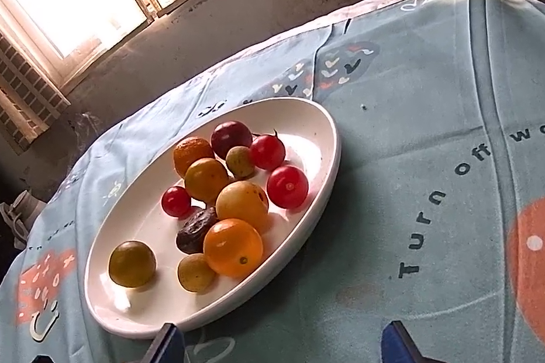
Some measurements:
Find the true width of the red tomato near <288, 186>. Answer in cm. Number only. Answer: 2.8
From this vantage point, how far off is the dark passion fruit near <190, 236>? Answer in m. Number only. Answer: 0.259
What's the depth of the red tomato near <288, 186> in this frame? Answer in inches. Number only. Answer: 9.4
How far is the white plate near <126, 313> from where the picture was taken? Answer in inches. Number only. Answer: 10.4
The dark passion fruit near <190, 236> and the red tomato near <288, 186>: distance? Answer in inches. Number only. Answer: 3.2
